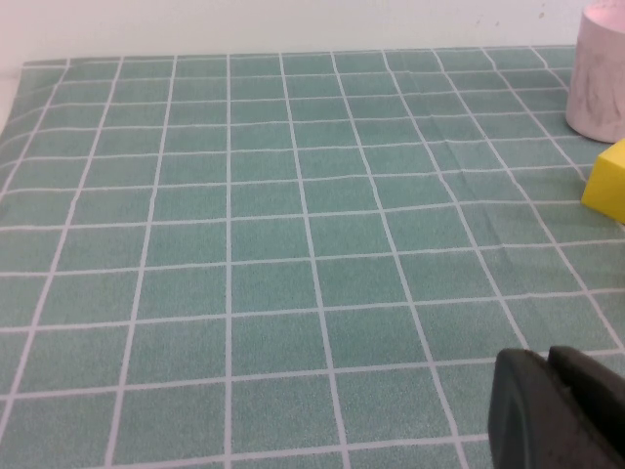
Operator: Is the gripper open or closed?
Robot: Can't tell from this view.
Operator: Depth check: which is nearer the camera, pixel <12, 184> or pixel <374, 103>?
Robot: pixel <12, 184>
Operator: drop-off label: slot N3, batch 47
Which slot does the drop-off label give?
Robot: The label gives slot N3.
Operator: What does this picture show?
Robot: It shows a green surface marked with a pale grid, with a pale pink rounded object, a yellow object and a dark gripper part along the right side.
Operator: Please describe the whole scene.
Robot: A green surface with a grid of pale lines fills most of the view, and its middle is empty. At the right edge there is a pale pink, cylinder-like object with a bright yellow object nearer the camera, both cut off by the frame. A dark gripper part reaches in from the lower right corner.
